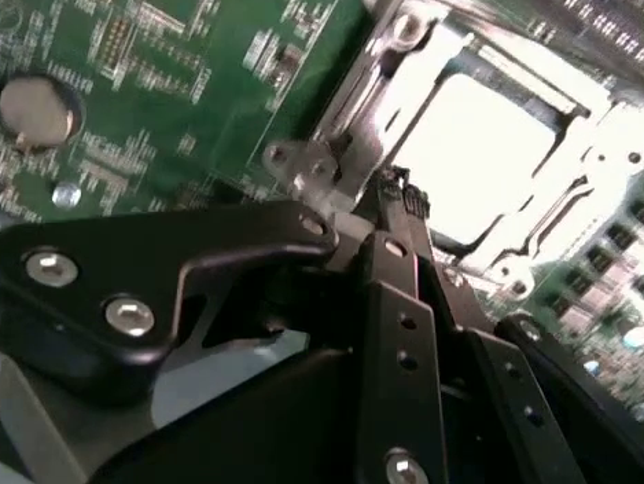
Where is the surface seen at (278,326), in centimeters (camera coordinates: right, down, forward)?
(-0.9, 1.7, 11.0)

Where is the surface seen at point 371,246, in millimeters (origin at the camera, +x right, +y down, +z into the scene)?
(11, 1, 117)

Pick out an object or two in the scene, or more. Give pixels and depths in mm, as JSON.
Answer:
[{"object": "cpu cover", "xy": [532, 211], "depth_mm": 166}, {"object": "motherboard", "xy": [120, 25], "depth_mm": 152}]

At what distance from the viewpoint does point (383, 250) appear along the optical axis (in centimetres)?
11.7

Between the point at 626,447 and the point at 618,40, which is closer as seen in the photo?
the point at 626,447

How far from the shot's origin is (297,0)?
0.146 m

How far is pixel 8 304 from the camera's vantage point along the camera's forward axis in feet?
0.226

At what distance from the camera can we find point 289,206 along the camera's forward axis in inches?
4.50

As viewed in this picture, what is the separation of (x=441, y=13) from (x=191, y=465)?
0.127 meters

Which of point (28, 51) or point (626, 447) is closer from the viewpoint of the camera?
point (626, 447)

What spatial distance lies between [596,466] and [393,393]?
0.046 meters

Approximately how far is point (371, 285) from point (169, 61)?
97 mm

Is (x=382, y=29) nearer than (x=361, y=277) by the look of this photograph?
No

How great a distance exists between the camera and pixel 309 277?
109mm

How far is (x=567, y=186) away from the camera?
0.162 meters

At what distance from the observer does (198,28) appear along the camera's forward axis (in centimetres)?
15.1

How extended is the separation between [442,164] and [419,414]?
0.328ft

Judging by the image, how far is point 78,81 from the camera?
16.0 centimetres
